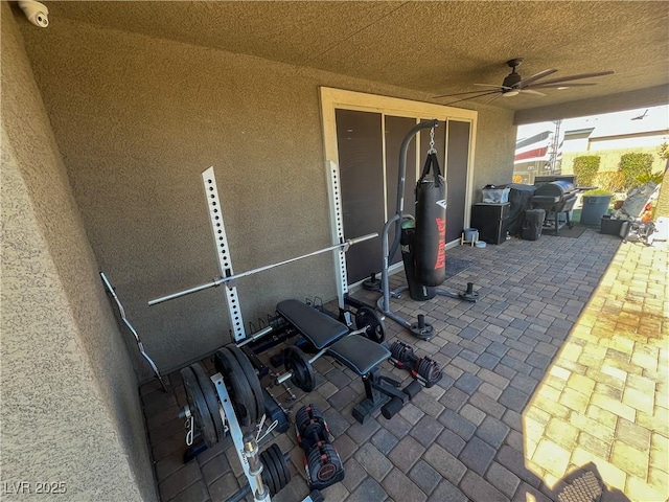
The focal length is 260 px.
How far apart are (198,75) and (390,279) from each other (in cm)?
326

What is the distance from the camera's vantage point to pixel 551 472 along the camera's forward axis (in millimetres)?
1408

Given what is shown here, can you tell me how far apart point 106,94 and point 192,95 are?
0.54 meters

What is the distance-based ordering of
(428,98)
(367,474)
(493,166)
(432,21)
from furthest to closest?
(493,166) > (428,98) > (432,21) > (367,474)

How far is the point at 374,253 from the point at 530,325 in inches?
78.5

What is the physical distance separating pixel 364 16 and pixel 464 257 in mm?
3897

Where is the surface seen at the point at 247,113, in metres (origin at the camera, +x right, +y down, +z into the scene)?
(-0.77, -1.22, 2.31)

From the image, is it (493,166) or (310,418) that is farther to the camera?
(493,166)

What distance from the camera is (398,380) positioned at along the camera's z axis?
6.82 feet

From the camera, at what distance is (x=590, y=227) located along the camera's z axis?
579 cm

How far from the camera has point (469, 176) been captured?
5059 mm

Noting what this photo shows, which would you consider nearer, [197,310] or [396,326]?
[197,310]

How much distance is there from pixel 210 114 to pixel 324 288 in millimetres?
2156

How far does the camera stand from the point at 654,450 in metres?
1.49

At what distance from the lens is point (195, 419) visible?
4.02 ft

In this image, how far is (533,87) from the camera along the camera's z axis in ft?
9.05

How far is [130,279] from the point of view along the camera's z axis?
6.52 feet

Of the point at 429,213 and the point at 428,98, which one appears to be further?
the point at 428,98

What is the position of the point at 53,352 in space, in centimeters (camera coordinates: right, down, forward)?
(-74, 27, 69)

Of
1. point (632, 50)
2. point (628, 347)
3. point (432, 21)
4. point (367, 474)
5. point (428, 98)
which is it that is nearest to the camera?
point (367, 474)

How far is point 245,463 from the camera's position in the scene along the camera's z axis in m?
1.13

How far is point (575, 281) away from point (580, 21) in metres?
2.91

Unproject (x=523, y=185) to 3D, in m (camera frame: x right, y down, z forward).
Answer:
(3.99, -1.38, 5.52)
